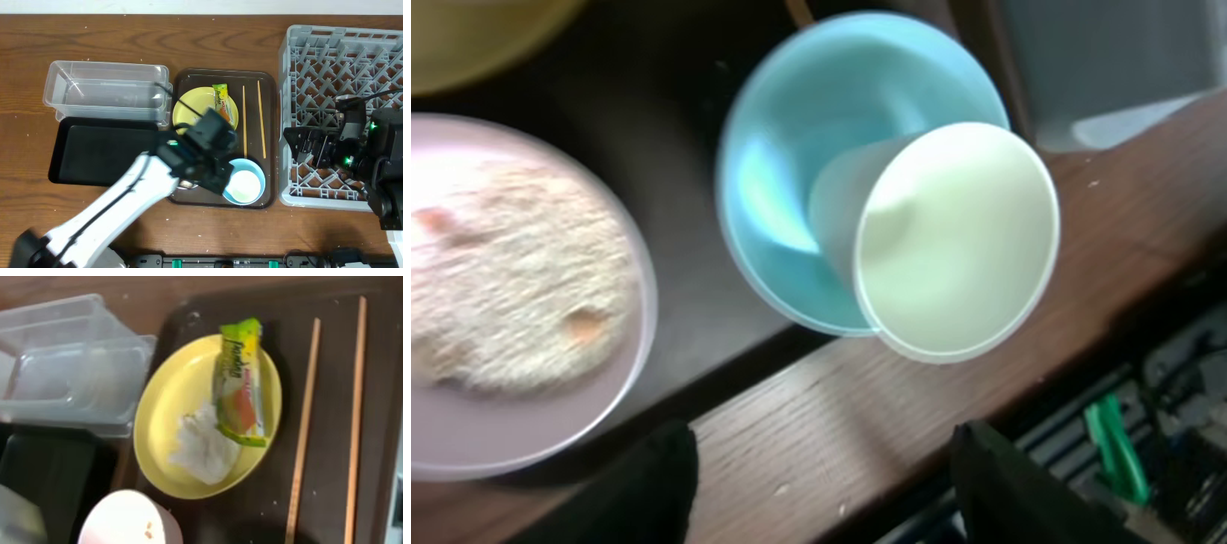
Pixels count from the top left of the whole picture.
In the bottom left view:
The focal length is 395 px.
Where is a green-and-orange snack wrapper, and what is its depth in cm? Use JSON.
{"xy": [242, 379], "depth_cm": 39.3}
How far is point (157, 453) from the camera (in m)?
0.450
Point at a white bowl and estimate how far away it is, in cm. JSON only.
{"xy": [96, 537], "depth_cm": 42.9}
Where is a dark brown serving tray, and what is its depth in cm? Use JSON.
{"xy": [386, 356], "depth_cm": 35.1}
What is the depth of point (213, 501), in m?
0.404
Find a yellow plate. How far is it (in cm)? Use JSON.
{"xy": [171, 399], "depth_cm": 46.0}
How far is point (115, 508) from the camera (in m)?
0.420
